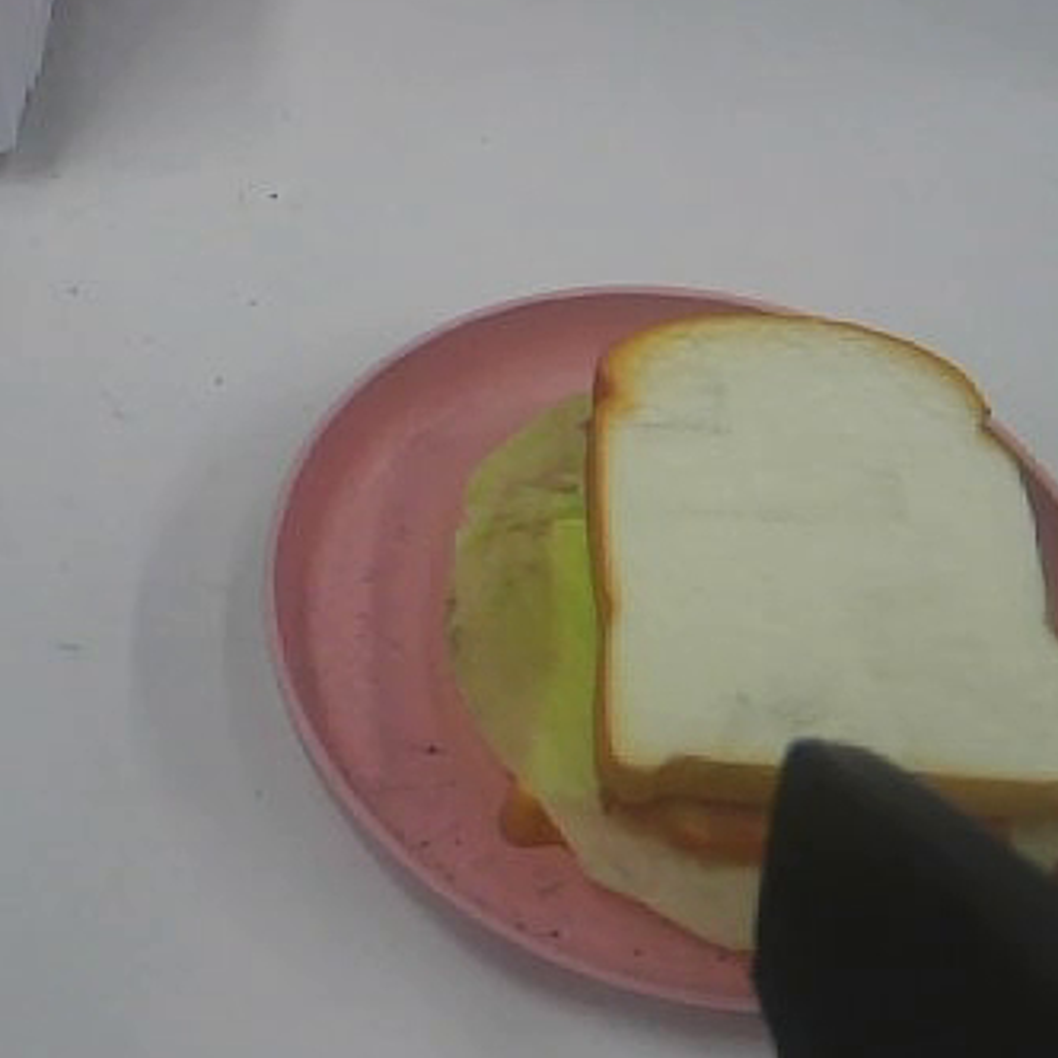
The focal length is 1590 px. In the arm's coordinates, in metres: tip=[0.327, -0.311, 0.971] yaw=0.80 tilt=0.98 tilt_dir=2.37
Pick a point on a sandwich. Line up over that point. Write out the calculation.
Sandwich: at (766, 543)
Where the gripper would land: below the image
Gap right in the image ~ 0.117 m
Gap up in the image ~ 0.154 m
Image right, in the arm's axes = (cos(yaw), sin(yaw)) = (cos(0.80), sin(0.80)) = (0.697, 0.717)
Image up, in the arm's axes = (-sin(yaw), cos(yaw)) = (-0.717, 0.697)
Move = gap right * image right + gap up * image up = 0.117 * (0.697, 0.717) + 0.154 * (-0.717, 0.697) = (-0.029, 0.191) m
Target = tip + move = (0.327, -0.311) + (-0.029, 0.191) = (0.298, -0.120) m
Distance to move = sqrt((-0.029)**2 + 0.191**2) = 0.193 m
Lined up before the move (within 0.02 m)? 0.193 >= 0.02, so no
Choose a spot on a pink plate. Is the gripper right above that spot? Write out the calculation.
Pink plate: at (371, 508)
Where the gripper would land: below the image
Gap right in the image ~ 0.028 m
Gap up in the image ~ 0.196 m
Image right, in the arm's axes = (cos(yaw), sin(yaw)) = (cos(0.80), sin(0.80)) = (0.697, 0.717)
Image up, in the arm's axes = (-sin(yaw), cos(yaw)) = (-0.717, 0.697)
Move = gap right * image right + gap up * image up = 0.028 * (0.697, 0.717) + 0.196 * (-0.717, 0.697) = (-0.121, 0.157) m
Target = tip + move = (0.327, -0.311) + (-0.121, 0.157) = (0.206, -0.154) m
Distance to move = sqrt((-0.121)**2 + 0.157**2) = 0.198 m
Lined up (within 0.02 m)? 0.198 >= 0.02, so no
